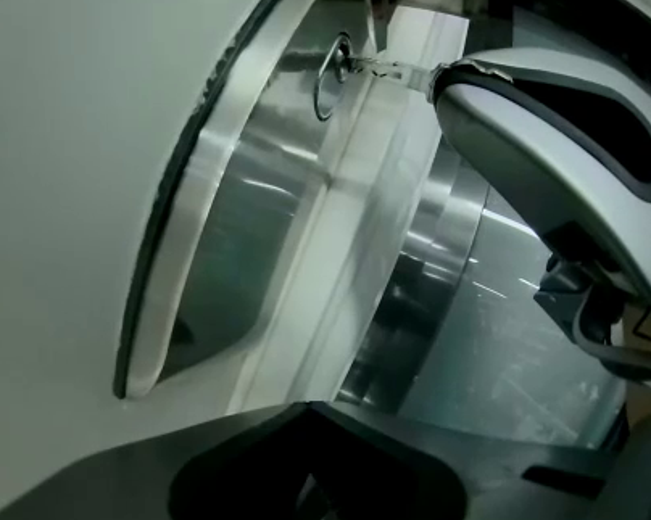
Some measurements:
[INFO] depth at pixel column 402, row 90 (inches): 5.3
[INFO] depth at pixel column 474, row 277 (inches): 19.4
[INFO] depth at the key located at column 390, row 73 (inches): 3.2
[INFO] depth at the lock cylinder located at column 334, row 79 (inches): 3.4
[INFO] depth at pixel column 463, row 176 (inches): 20.1
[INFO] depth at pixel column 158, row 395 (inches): 2.8
